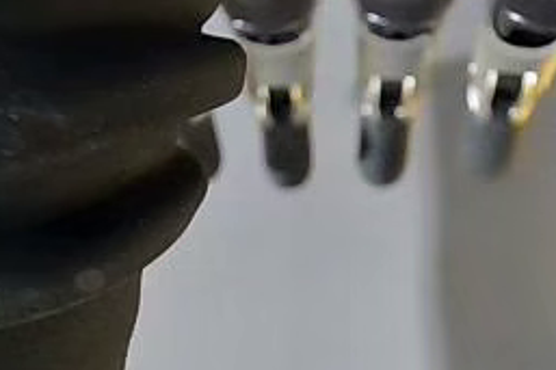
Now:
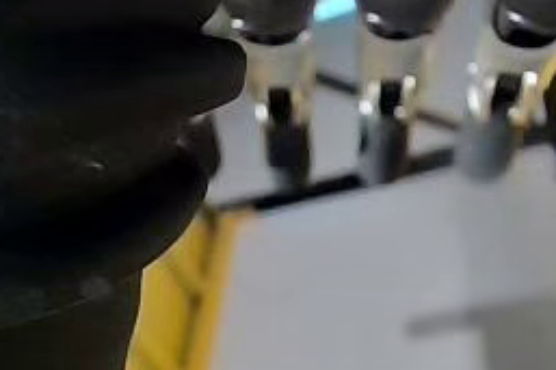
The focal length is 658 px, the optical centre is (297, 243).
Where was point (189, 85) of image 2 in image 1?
on the gripper
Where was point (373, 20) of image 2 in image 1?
on the gripper
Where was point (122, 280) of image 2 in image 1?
on the gripper
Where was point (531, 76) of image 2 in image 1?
on the gripper
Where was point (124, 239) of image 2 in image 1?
on the gripper
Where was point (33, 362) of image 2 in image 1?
on the gripper
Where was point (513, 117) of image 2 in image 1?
on the gripper
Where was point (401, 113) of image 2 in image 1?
on the gripper
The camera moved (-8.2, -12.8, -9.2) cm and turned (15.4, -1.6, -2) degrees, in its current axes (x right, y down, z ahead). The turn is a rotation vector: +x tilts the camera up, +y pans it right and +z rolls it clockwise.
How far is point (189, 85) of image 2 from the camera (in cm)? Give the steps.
In image 1: it moves with the camera, so can't triangulate
Estimated depth ≈ 6.1 cm
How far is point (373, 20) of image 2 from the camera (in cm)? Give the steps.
In image 1: it moves with the camera, so can't triangulate
Estimated depth ≈ 14.1 cm
